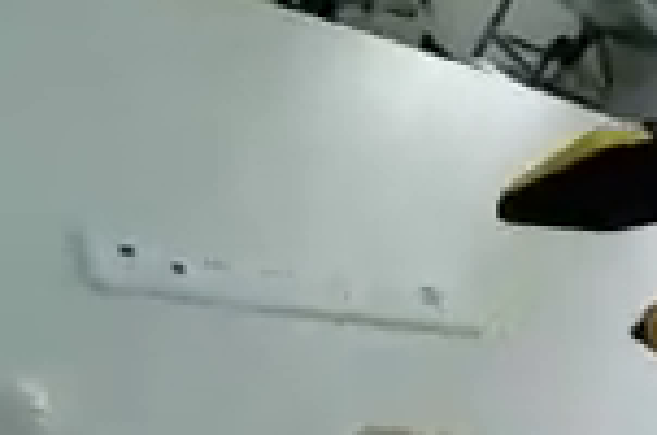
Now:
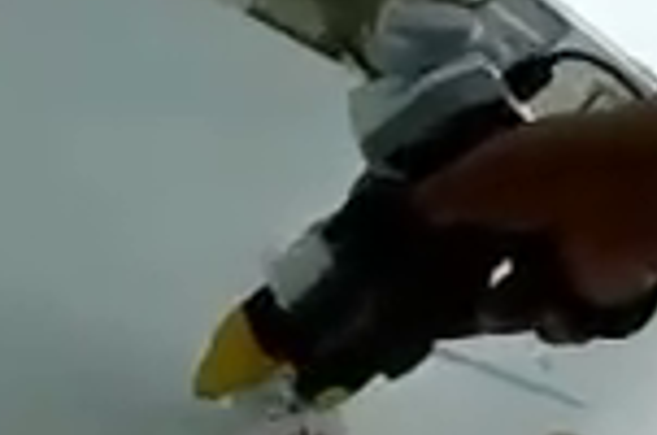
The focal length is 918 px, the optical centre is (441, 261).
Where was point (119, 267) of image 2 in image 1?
out of view
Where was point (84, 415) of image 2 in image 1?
out of view
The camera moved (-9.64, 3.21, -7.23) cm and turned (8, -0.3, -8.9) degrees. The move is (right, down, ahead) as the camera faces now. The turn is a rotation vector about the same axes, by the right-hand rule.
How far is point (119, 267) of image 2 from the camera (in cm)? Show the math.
Same point in image 1: out of view, so can't triangulate
Estimated depth ≈ 45.1 cm
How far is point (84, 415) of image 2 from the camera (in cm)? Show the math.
Same point in image 1: out of view, so can't triangulate
Estimated depth ≈ 34.6 cm
